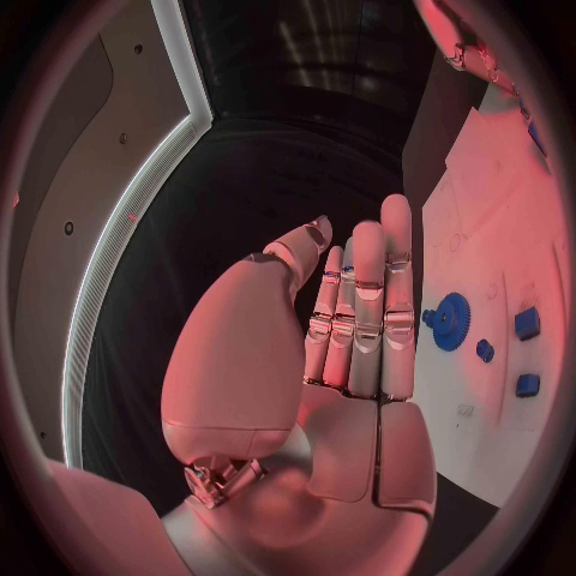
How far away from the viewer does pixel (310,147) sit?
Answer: roughly 850mm
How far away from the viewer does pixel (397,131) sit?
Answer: roughly 731mm
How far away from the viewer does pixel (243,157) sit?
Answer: roughly 876mm
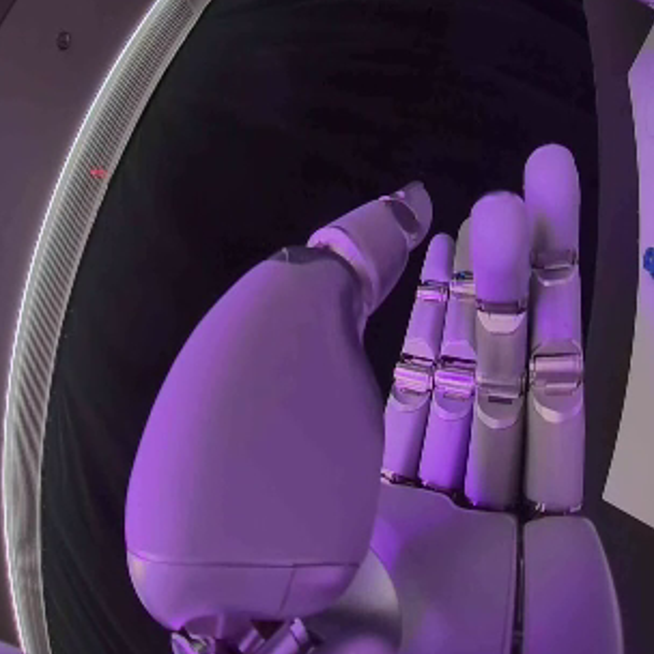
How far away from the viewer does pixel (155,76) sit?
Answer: roughly 986mm
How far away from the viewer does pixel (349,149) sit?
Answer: roughly 659mm
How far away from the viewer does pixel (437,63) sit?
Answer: roughly 616mm
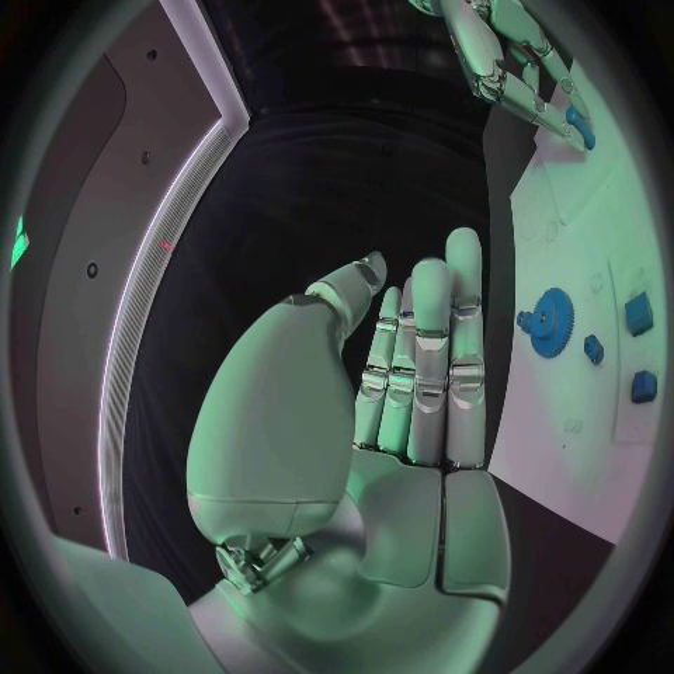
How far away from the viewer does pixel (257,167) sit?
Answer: roughly 854mm
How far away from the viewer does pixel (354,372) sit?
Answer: roughly 570mm
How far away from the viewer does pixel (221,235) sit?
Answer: roughly 803mm
